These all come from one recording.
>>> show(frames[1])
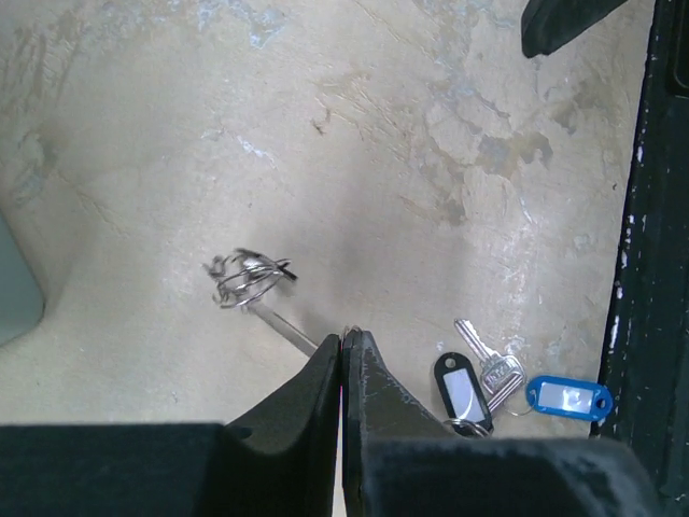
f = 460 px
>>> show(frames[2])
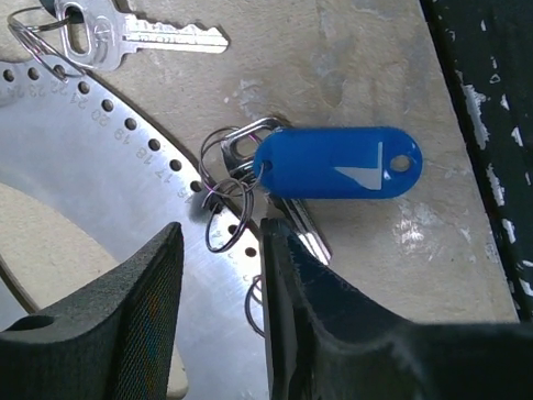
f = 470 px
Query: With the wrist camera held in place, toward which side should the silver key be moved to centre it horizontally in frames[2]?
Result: Right
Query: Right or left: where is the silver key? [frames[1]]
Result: Right
